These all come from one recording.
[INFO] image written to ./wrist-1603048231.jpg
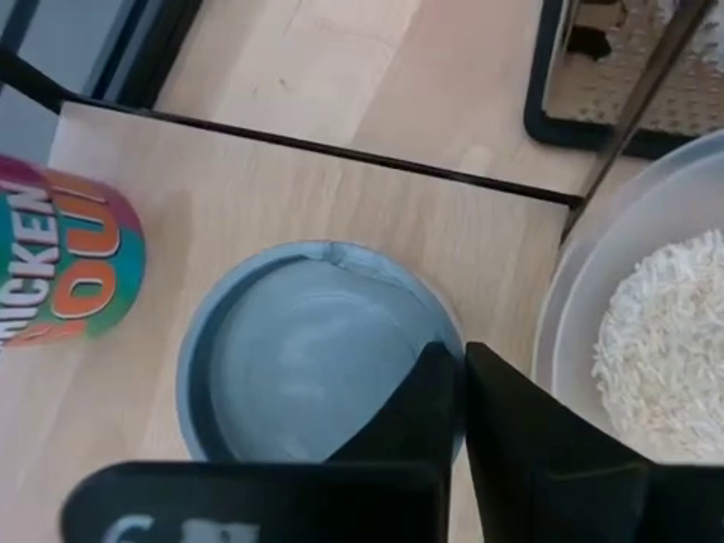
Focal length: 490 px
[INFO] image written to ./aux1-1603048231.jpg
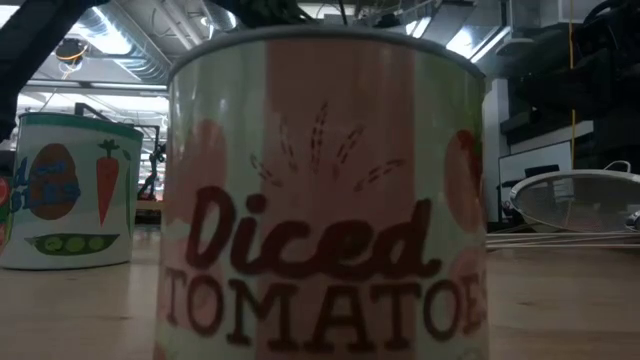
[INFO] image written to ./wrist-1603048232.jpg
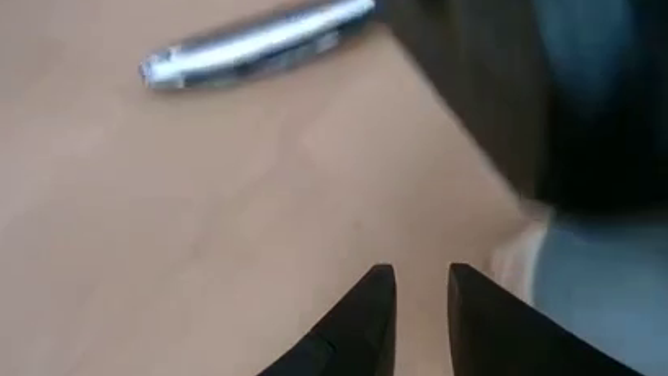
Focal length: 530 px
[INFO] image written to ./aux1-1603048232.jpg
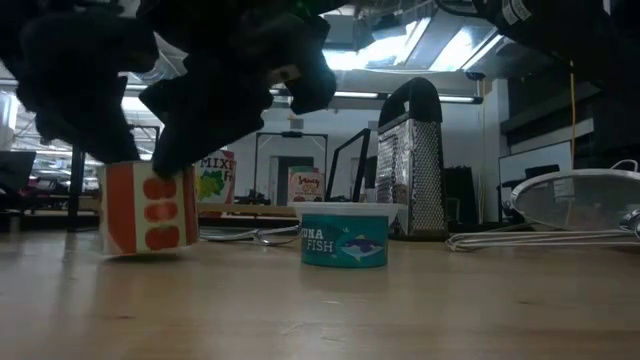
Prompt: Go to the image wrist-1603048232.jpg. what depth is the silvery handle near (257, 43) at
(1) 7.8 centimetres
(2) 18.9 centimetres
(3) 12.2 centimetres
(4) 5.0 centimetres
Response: (2) 18.9 centimetres

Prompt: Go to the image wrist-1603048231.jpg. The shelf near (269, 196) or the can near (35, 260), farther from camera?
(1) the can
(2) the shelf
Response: (2) the shelf

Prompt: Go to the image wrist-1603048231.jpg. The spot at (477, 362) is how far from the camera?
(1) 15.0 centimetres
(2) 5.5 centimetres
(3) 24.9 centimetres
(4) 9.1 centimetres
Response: (4) 9.1 centimetres

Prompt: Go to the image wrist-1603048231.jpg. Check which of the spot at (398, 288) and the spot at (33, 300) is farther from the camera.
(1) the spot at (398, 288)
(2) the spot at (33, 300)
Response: (2) the spot at (33, 300)

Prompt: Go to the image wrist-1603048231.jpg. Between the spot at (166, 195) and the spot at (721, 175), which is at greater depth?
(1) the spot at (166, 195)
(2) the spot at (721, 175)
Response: (1) the spot at (166, 195)

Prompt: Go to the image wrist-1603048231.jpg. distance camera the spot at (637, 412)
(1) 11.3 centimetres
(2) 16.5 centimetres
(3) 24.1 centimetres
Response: (2) 16.5 centimetres

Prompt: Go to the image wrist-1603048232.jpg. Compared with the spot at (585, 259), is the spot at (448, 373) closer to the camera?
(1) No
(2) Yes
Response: (1) No

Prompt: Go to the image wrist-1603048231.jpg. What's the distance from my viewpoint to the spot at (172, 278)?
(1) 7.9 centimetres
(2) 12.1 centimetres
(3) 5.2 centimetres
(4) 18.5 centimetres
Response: (4) 18.5 centimetres

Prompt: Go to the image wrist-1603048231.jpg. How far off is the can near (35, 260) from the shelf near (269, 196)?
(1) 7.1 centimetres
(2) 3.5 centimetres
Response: (1) 7.1 centimetres

